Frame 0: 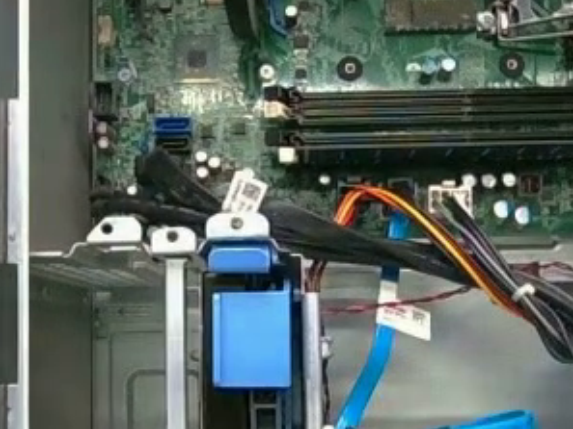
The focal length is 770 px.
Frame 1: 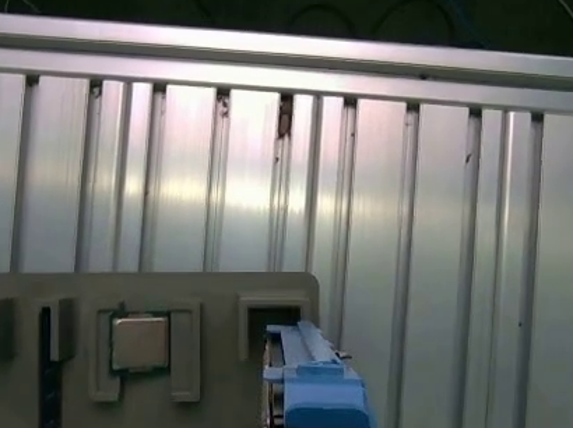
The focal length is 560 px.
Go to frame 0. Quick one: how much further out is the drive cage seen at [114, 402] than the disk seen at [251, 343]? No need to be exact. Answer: about 0.15 m
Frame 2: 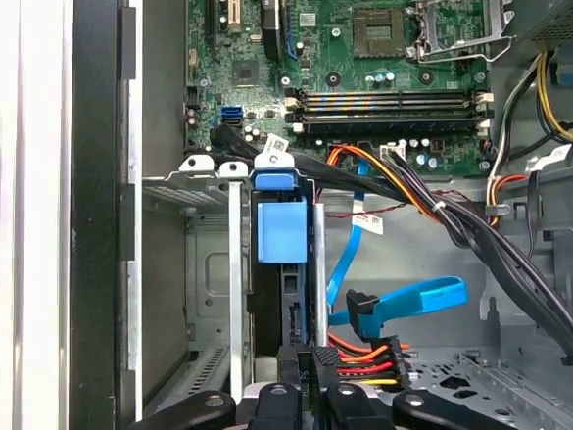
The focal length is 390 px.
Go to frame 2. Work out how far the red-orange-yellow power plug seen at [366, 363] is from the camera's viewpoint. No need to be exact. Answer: about 0.17 m
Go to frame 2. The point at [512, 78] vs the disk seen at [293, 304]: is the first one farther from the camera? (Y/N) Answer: Y
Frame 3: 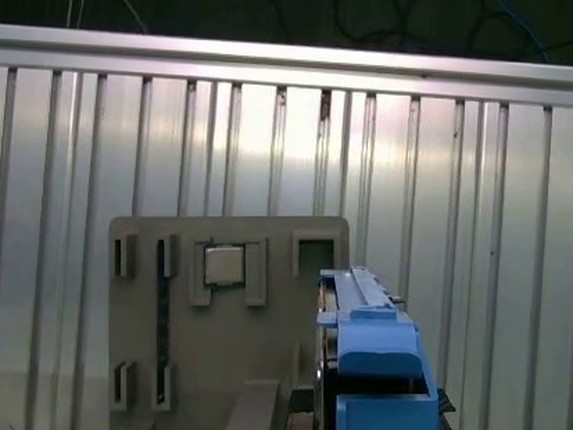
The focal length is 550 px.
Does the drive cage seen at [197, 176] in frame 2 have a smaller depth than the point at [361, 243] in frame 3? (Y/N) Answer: Y
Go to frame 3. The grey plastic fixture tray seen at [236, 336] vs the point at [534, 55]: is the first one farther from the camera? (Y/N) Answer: N
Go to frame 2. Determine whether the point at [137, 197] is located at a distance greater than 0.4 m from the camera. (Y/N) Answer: N
